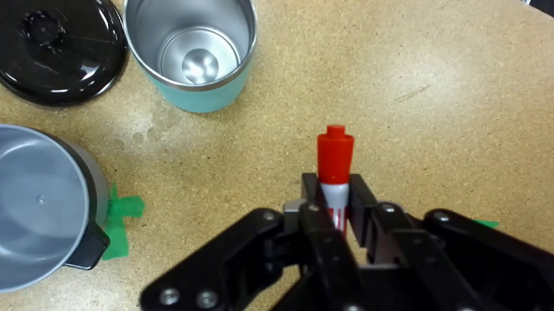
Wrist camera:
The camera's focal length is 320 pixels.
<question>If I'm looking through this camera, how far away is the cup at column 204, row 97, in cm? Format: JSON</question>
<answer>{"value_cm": 23.5}</answer>
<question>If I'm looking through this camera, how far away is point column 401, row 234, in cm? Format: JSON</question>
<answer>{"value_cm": 10.3}</answer>
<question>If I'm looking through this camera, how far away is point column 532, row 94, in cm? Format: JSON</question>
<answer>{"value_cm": 38.2}</answer>
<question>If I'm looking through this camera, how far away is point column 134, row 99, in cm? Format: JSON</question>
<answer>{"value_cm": 30.2}</answer>
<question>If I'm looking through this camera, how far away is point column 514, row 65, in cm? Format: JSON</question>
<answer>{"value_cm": 37.7}</answer>
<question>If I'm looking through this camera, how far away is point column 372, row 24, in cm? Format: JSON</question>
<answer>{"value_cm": 34.5}</answer>
